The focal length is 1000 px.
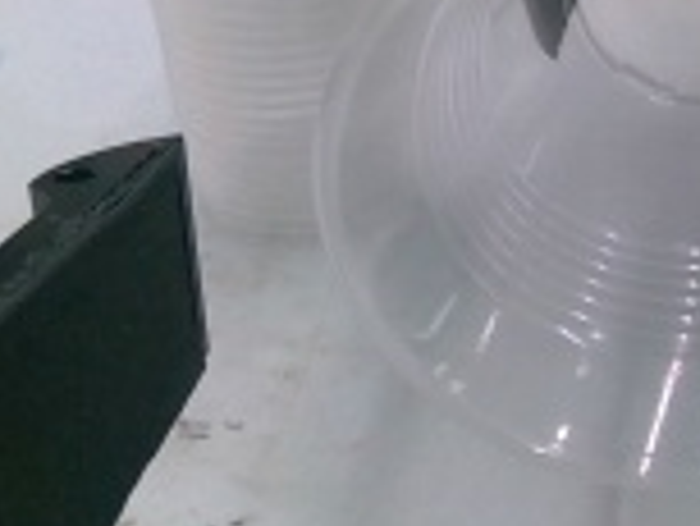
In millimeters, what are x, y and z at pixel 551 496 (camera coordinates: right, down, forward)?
(46, 53, 226)

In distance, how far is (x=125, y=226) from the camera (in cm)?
8.6

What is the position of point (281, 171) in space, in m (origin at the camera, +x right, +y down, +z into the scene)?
(-0.018, -0.026, 0.286)

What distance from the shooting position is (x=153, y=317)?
0.299 ft

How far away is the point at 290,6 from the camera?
25.5cm

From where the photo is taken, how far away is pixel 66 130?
36.5 cm

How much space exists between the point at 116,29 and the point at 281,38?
7.30 inches

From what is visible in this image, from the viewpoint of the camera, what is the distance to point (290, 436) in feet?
0.813

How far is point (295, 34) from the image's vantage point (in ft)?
0.852

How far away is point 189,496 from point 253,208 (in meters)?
0.091

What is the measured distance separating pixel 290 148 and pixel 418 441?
0.090m

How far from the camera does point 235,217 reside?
30.4 centimetres

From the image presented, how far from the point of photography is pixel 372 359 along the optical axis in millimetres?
265

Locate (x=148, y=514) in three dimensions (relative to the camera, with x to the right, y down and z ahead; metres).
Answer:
(-0.043, 0.055, 0.236)

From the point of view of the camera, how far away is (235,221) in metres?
0.306

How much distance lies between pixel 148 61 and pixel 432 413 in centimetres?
21.3
